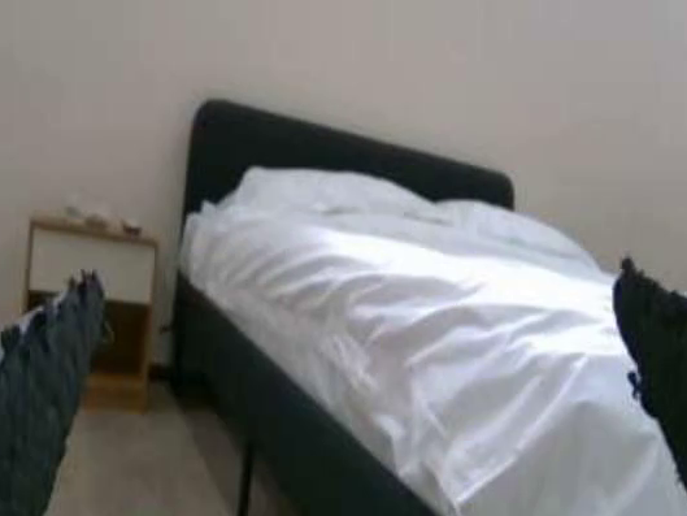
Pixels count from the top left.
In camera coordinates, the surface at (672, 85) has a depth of 3.34 metres.
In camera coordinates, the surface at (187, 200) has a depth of 2.37 metres.
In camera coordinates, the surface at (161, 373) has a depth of 2.34 metres.
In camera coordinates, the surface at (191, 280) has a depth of 2.03 metres.
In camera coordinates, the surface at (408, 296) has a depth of 0.89 metres.
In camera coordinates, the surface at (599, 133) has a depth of 3.18 metres.
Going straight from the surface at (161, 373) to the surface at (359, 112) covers 1.12 metres.
